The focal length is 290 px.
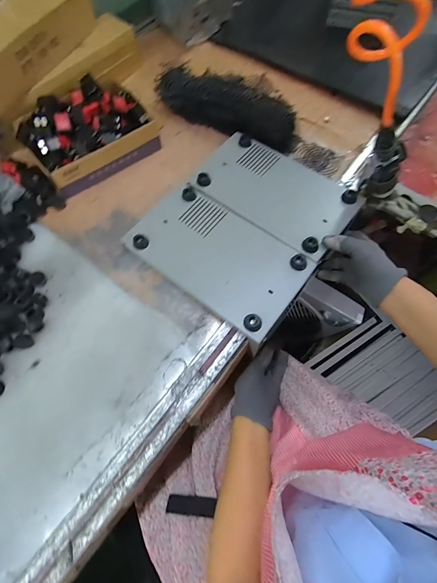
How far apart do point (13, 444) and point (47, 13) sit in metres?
0.663

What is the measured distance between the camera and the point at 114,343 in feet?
1.372

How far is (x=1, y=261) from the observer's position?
1.486ft

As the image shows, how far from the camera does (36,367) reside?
0.412m

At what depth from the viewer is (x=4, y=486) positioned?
354 mm

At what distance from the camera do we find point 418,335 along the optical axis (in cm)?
37.7

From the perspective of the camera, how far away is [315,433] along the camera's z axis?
1.365 feet

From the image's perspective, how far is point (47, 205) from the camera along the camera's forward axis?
51.0 cm

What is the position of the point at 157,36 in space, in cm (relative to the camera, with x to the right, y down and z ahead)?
(-14.3, -60.0, 68.3)

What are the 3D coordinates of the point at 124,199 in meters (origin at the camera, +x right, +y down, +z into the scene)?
(-0.167, -0.162, 0.513)

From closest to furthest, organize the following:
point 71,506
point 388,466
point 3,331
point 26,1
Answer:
point 388,466 → point 71,506 → point 3,331 → point 26,1

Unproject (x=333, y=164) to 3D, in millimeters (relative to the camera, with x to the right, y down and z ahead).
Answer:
(213, -234, 535)

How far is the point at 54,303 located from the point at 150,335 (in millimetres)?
160

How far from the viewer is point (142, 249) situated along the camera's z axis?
0.461 meters

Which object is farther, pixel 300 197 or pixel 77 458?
pixel 300 197

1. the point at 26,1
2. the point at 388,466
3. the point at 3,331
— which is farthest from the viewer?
the point at 26,1

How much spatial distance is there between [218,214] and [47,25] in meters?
0.431

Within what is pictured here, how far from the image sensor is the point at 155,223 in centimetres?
47.7

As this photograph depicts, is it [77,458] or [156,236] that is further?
[156,236]

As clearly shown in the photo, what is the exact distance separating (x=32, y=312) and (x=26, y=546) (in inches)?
11.23

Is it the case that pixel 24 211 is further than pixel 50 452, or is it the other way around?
pixel 24 211

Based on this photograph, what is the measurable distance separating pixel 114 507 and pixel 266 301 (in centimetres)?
31.7

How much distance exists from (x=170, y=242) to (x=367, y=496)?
39.0 cm
